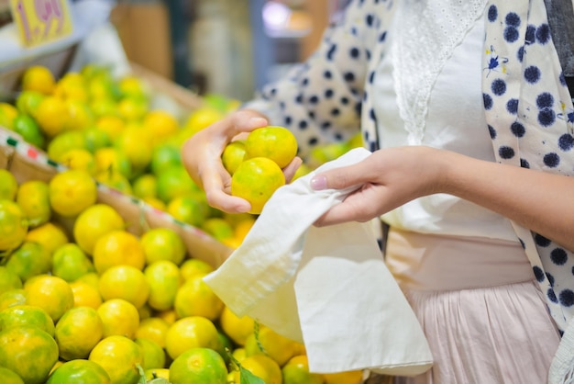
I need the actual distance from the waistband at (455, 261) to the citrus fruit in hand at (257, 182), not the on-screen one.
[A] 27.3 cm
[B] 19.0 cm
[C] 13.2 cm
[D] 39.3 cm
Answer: A
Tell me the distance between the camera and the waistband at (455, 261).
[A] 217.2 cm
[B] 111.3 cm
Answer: B
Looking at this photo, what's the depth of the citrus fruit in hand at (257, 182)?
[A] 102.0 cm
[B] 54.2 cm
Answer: A
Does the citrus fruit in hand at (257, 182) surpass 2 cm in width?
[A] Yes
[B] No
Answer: A
